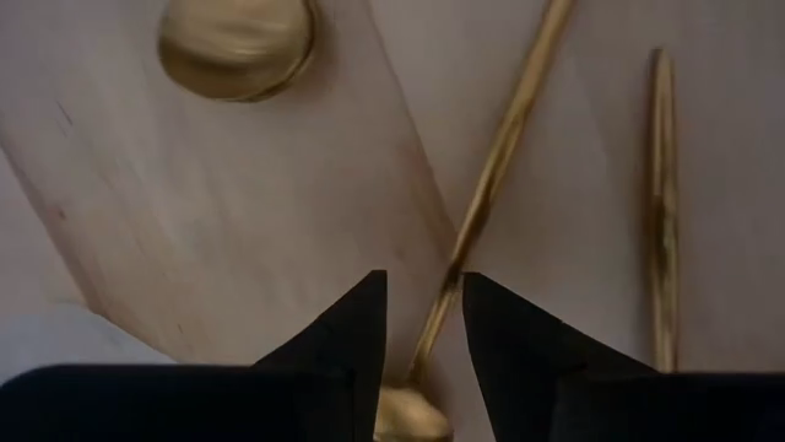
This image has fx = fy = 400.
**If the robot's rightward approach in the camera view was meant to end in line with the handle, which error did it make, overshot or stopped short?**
stopped short

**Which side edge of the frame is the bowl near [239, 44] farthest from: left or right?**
right

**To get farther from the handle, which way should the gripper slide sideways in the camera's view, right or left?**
left

